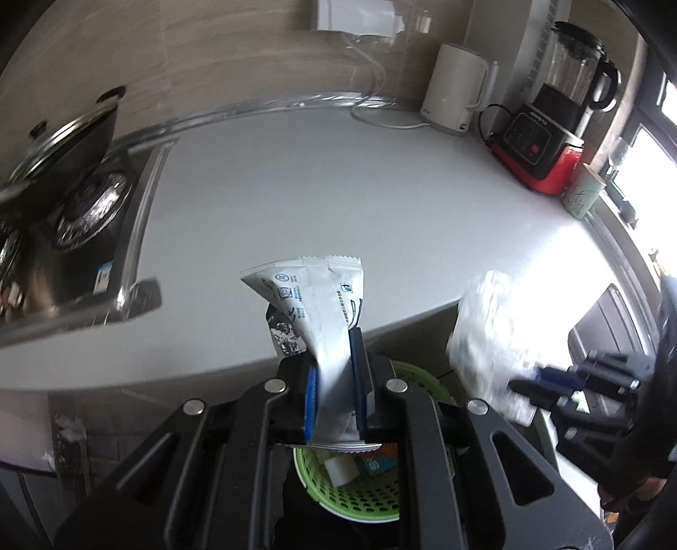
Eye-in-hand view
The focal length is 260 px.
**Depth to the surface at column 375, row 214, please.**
34.8cm

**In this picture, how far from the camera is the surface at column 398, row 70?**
53.4cm

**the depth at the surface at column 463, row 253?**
32.5cm

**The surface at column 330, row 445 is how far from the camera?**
9.3cm

